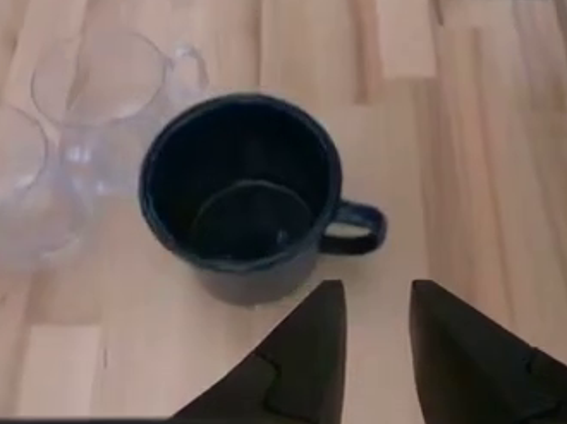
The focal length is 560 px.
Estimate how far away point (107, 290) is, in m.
0.343
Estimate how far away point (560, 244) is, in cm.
37.1
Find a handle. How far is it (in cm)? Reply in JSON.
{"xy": [361, 217], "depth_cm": 30.5}
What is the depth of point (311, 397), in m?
0.063
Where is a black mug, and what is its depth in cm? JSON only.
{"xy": [239, 182], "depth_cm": 37.6}
